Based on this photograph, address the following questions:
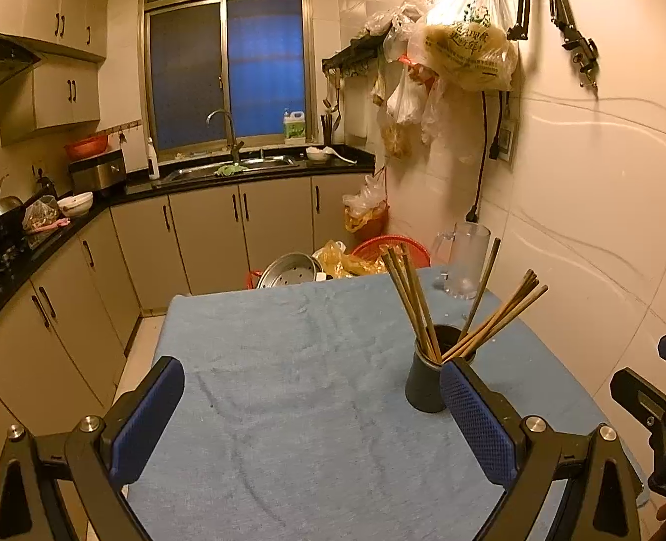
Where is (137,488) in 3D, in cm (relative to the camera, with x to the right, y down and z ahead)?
(-23.0, 26.7, 23.8)

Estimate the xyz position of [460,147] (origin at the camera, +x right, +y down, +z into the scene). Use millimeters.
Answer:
(347, -328, 718)

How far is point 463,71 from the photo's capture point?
0.53 metres

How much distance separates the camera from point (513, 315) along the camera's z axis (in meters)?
0.30

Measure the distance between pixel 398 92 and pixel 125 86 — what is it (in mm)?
1707

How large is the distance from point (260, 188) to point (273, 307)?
39.47 inches

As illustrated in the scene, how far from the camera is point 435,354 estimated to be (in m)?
0.37

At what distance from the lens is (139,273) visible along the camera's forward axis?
146.3 centimetres

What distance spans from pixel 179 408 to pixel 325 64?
1.94 m

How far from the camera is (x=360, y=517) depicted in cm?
24.7

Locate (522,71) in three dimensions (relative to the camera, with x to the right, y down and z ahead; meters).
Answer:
(0.456, -0.464, 0.495)

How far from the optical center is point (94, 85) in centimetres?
121.7

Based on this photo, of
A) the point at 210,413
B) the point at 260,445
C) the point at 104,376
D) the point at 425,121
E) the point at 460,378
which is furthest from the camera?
the point at 104,376

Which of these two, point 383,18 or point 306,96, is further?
point 306,96

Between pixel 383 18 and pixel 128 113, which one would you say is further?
pixel 128 113

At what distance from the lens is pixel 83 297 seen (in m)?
0.95

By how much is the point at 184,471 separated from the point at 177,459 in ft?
0.07

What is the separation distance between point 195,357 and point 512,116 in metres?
0.86

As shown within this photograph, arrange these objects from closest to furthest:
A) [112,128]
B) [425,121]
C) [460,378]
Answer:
[460,378], [425,121], [112,128]

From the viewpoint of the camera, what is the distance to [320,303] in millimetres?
594

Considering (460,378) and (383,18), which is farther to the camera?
(383,18)

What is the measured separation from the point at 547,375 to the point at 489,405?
0.49 metres

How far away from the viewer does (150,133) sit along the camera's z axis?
1628 millimetres
